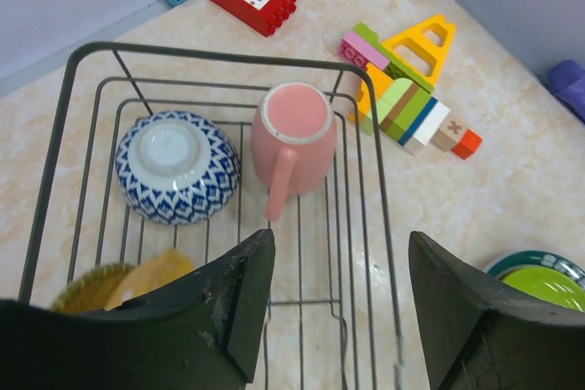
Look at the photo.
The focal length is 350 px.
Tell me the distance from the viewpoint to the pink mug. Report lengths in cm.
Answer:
approx. 27.9 centimetres
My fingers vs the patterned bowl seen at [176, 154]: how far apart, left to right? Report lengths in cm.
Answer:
left by 14.2 centimetres
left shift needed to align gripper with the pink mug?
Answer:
yes
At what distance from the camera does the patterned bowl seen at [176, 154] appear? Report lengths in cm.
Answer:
approx. 30.6 centimetres
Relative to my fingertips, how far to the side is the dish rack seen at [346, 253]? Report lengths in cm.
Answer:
right by 0.8 centimetres
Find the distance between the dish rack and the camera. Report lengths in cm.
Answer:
approx. 39.0 centimetres
